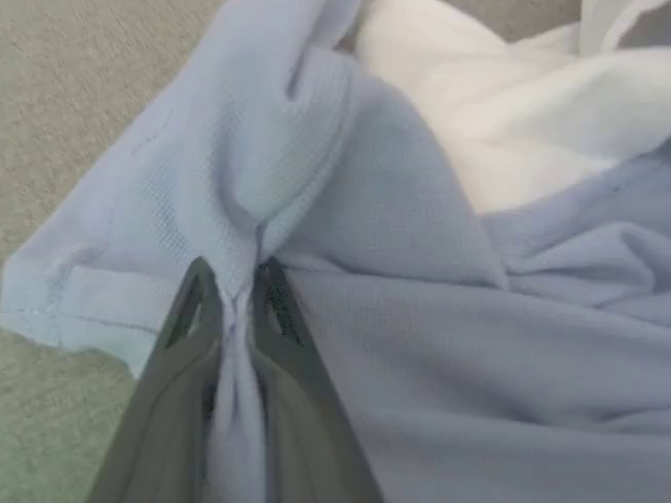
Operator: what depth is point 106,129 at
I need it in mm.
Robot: I'd estimate 152 mm.
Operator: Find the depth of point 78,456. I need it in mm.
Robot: Around 108 mm.
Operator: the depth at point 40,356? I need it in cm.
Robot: Depth: 11.7 cm.
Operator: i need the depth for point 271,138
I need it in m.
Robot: Somewhere near 0.088 m.
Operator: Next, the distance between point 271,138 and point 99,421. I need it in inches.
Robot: Straight line: 3.0 in.
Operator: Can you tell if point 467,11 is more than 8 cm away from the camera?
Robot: yes
